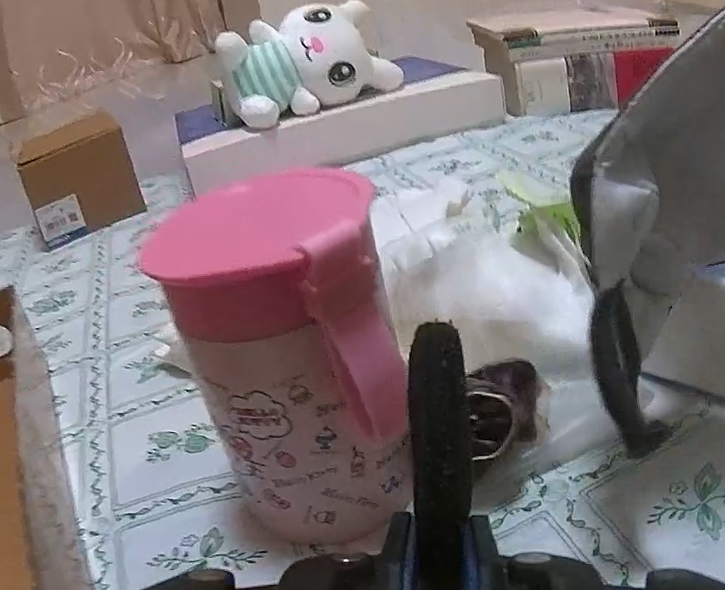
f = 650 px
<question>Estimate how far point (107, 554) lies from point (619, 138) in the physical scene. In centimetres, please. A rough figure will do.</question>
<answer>About 28 centimetres.</answer>
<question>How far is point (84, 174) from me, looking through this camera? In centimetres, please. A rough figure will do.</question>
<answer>About 66 centimetres.</answer>
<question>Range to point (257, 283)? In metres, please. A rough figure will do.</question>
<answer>About 0.21 metres.</answer>
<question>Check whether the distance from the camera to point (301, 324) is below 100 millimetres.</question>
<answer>No.</answer>
